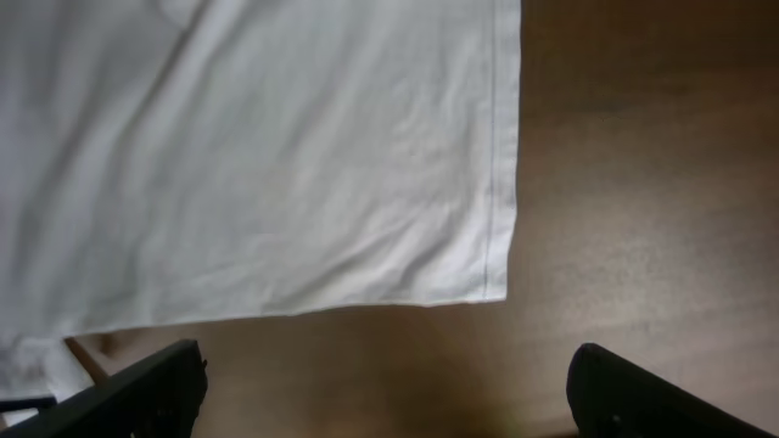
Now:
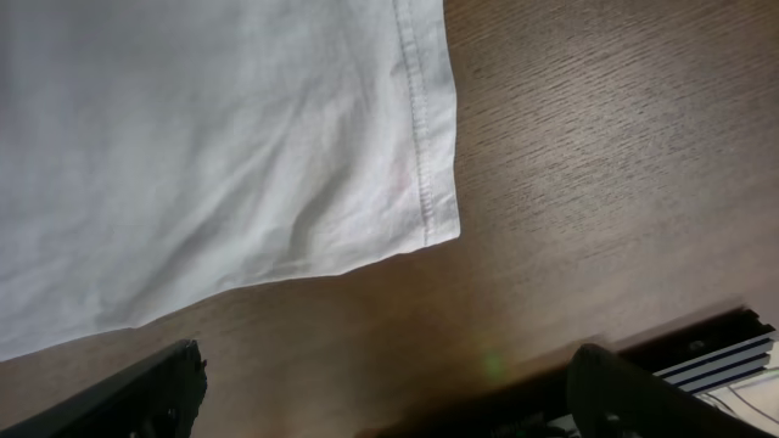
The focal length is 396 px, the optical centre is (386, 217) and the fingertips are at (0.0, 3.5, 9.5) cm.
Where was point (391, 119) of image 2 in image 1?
[478, 217]
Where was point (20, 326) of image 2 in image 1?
[217, 300]
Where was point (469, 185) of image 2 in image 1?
[516, 266]
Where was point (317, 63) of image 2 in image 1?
[445, 182]
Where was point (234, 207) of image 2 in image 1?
[375, 250]
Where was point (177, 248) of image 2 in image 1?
[332, 268]
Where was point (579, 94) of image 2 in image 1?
[591, 224]
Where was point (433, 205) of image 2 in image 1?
[492, 274]
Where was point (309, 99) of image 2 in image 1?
[436, 199]
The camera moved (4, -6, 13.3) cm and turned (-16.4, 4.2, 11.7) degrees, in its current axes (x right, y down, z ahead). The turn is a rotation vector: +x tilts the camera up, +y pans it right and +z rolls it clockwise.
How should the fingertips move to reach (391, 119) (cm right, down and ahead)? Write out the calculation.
Same point in image 1: (478, 217)
Lens distortion: small
Without the rotation = (478, 217) rotated by (16.4, -4.2, -11.7) degrees = (438, 85)
Shift in x = 438 - 391 = 47 px
Pixels from centre = 438 - 386 = 52 px
Depth = (focal length * move right - pixels from centre * move ahead) / shift = (396 * 4 - 52 * 13.3) / 47 = (1584 - 691.6) / 47 = 892.4 / 47 = 19.0 cm
Right of the camera = (x - centre x) * depth / focal length = (391 - 386) * 19.0 / 396 = 0.2 cm
Down from the camera = (y - centre y) * depth / focal length = (119 - 217) * 19.0 / 396 = -4.7 cm
Offset = (right, down, depth) - fingertips = (0.2, -4.7, 19.0) - (0.0, 3.5, 9.5) = (0.2, -8.2, 9.5) cm
Between the fingers? no
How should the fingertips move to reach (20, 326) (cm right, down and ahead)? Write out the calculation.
Same point in image 1: (217, 300)
Lens distortion: small
Without the rotation = (217, 300) rotated by (16.4, -4.2, -11.7) degrees = (197, 222)
Shift in x = 197 - 20 = 177 px
Pixels from centre = 197 - 386 = -189 px
Depth = (focal length * move right - pixels from centre * move ahead) / shift = (396 * 4 - (-189) * 13.3) / 177 = (1584 - (-2513.7)) / 177 = 4097.7 / 177 = 23.2 cm
Right of the camera ~ -21.7 cm
Down from the camera ~ 6.4 cm
Offset = (right, down, depth) - fingertips = (-21.7, 6.4, 23.2) - (0.0, 3.5, 9.5) = (-21.7, 2.9, 13.7) cm
Between the fingers? no
